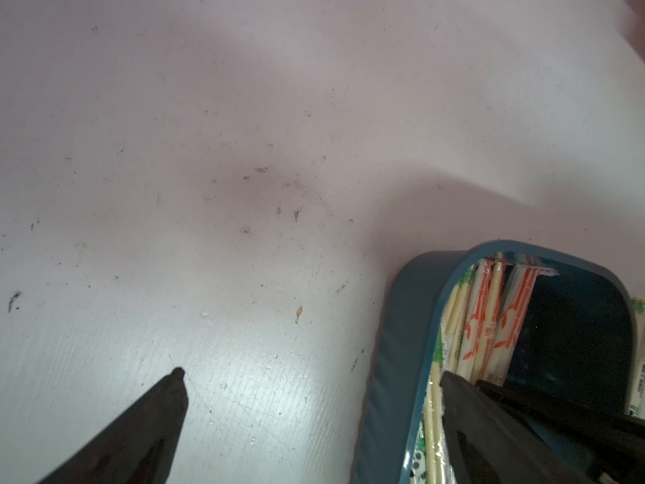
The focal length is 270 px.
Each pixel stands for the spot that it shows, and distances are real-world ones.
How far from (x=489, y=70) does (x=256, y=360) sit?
0.272m

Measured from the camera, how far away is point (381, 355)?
19.2 centimetres

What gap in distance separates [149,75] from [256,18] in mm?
74

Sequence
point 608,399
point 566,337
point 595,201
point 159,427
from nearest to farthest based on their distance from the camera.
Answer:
point 159,427 → point 608,399 → point 566,337 → point 595,201

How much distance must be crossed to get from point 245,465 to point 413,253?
0.580ft

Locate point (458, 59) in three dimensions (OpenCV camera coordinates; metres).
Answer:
(0.104, -0.132, 0.213)

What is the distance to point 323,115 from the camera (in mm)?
181

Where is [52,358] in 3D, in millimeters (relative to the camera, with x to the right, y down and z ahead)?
(-148, 59, 140)

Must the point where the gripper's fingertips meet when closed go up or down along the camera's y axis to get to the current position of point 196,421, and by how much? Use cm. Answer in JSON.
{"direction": "down", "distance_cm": 5.5}

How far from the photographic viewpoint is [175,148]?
15.4 cm

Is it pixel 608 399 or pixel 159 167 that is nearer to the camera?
pixel 159 167

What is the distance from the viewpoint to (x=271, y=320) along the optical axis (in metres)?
0.176

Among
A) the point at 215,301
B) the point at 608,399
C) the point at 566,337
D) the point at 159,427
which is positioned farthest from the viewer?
the point at 566,337

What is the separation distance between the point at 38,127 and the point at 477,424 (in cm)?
22.7

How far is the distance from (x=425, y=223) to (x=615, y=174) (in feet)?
0.708

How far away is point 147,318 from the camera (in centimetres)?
15.3

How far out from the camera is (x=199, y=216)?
160 mm

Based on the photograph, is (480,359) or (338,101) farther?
(480,359)

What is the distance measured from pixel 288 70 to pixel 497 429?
0.192m

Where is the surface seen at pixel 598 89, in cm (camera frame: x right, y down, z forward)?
(25.4, -13.2, 26.1)

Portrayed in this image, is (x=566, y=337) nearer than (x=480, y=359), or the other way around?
(x=480, y=359)

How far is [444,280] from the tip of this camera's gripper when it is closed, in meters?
0.091

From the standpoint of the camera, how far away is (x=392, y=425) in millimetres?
159

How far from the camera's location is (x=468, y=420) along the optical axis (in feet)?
0.271

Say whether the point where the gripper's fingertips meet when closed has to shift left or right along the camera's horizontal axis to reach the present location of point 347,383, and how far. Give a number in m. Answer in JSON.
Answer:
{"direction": "right", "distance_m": 0.022}

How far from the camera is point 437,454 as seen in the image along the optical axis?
7.20 inches

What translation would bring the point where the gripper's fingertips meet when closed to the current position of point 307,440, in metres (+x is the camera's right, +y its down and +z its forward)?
(-0.006, 0.078, 0.091)
